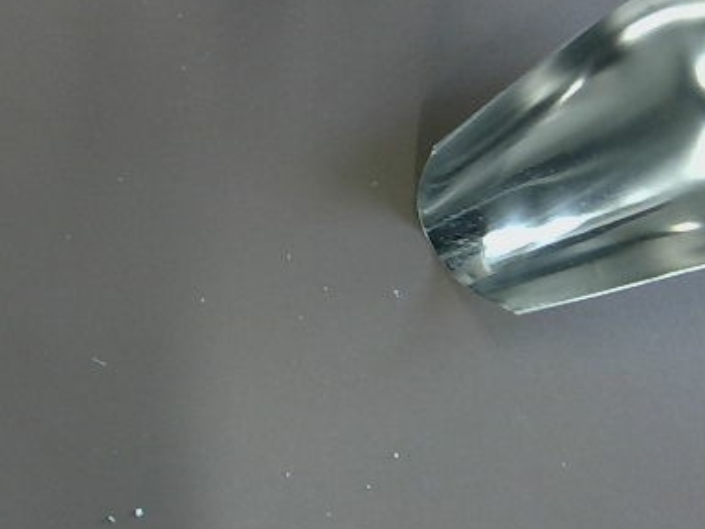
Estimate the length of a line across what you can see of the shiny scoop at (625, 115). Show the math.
Real span: about 9.5 cm
Edge pixels: (595, 24), (677, 272)
Apparent span = sqrt((677 - 595)^2 + (272 - 24)^2) = 261 px
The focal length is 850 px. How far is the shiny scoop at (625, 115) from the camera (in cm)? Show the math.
Distance from the camera = focal length * real span / apparent span = 850 * 9.5 / 261 = 30.9 cm
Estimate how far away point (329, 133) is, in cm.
32.9
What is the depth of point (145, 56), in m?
0.329
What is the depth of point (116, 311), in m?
0.330
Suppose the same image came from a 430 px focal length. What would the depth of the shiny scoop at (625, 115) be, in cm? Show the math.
Distance from the camera = focal length * real span / apparent span = 430 * 9.5 / 261 = 15.7 cm
